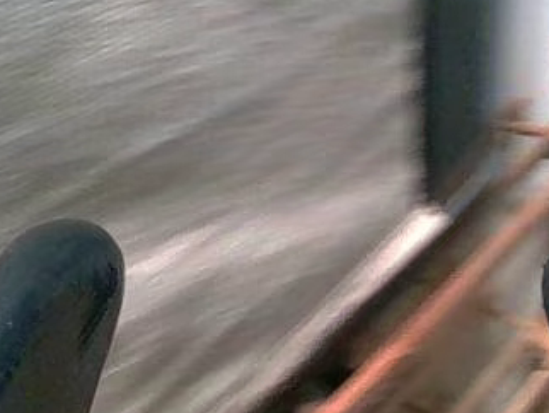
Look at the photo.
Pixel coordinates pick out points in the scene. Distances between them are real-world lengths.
The distance separating the point at [57, 0] and the point at [181, 306] is roughly 105 mm.
The z-distance from the camera to the point at [208, 111] is 200 mm.
Between the point at [421, 7] and the point at [248, 384], the distance is 158 mm.
A straight line from the point at [208, 111] to the point at [34, 69] would be 56 mm long.
Between the point at [181, 306] and the point at [421, 7], the one lying at greater depth is the point at [421, 7].
